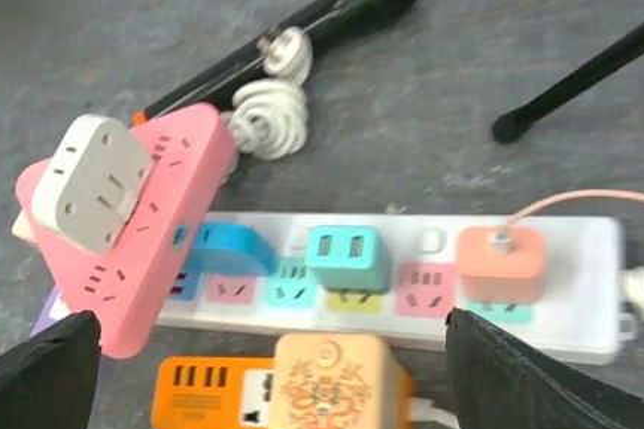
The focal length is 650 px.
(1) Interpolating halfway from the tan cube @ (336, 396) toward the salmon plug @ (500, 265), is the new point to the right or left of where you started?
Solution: right
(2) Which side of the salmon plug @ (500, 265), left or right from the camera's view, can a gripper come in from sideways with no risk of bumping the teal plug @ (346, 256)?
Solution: right
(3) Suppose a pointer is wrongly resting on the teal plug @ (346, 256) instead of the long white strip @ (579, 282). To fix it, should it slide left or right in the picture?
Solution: right
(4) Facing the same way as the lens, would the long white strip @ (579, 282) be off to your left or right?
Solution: right
